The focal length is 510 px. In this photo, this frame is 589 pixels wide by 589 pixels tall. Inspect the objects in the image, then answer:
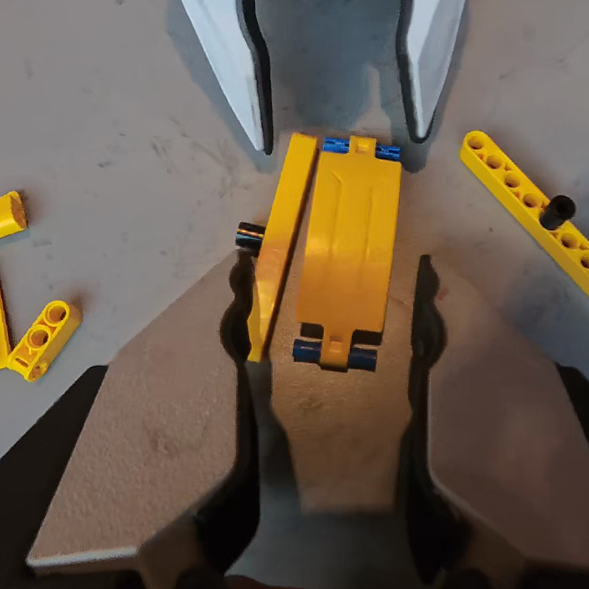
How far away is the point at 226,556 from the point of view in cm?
7.5

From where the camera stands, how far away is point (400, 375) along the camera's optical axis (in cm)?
14.5

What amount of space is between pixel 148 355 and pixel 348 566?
0.271 ft

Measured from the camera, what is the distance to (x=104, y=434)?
0.081m

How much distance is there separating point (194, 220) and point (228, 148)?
0.026 m

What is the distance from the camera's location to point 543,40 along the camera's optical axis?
6.58 inches

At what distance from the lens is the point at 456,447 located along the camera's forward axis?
75 millimetres

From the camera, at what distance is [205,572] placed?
0.199ft

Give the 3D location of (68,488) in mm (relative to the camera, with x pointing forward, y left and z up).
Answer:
(73, 31, -27)

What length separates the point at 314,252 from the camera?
0.467 feet

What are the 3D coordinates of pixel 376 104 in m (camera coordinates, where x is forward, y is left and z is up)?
(0.167, -0.028, 0.062)

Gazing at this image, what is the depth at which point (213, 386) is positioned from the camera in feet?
0.292

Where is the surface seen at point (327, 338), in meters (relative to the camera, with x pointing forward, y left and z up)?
(0.140, -0.010, -0.012)

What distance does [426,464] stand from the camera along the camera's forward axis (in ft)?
0.237
